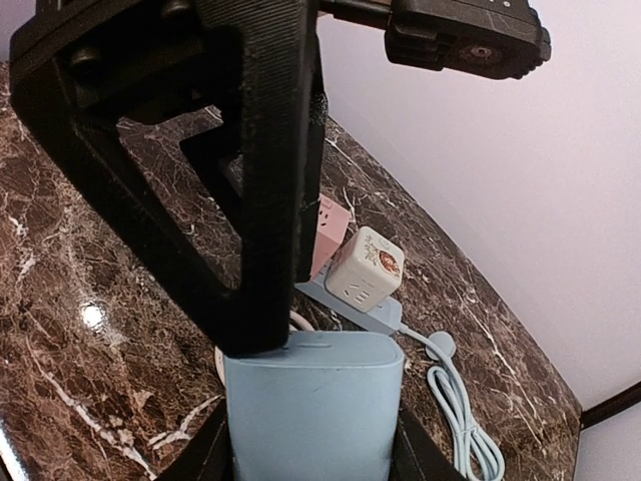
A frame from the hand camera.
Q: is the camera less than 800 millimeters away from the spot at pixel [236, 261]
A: yes
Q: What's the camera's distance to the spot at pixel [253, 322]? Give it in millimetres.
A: 68 millimeters
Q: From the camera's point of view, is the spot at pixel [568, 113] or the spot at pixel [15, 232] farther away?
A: the spot at pixel [568, 113]
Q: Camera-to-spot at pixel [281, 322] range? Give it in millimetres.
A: 68 millimeters
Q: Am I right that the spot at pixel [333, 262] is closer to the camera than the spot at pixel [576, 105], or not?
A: yes
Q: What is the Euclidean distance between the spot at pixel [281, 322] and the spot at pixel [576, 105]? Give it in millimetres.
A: 637 millimeters
